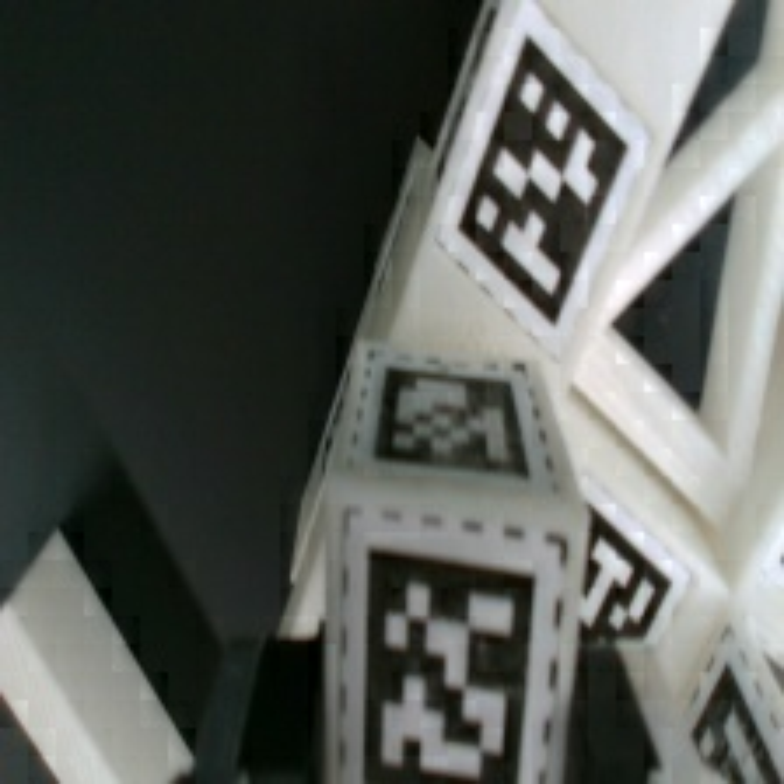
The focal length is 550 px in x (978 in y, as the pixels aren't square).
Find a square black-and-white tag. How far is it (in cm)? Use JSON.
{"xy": [544, 166], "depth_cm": 8.8}
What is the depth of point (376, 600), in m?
0.065
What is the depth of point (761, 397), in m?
0.102
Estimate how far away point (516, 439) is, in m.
0.071
